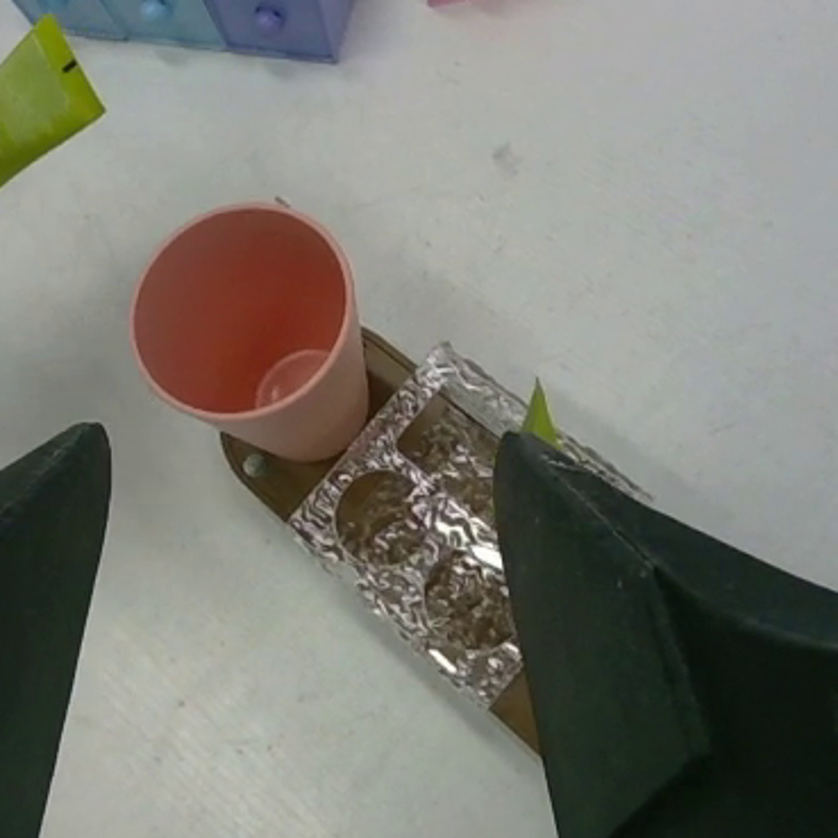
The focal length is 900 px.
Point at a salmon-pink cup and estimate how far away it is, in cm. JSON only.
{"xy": [246, 323], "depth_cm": 41.6}
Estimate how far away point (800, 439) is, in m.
0.419
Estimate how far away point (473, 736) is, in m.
0.404
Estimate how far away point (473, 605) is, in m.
0.324
